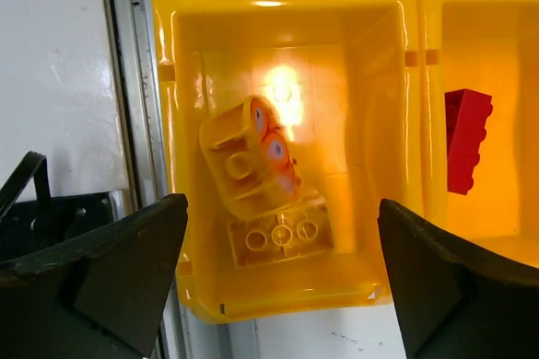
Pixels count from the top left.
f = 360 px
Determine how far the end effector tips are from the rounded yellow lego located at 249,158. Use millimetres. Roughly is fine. 49 mm
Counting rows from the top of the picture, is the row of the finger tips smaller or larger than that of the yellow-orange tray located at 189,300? Smaller
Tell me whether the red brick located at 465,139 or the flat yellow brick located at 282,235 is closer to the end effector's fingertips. The flat yellow brick
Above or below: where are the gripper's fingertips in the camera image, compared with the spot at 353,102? Below
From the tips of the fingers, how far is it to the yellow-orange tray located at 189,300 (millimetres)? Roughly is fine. 72 mm
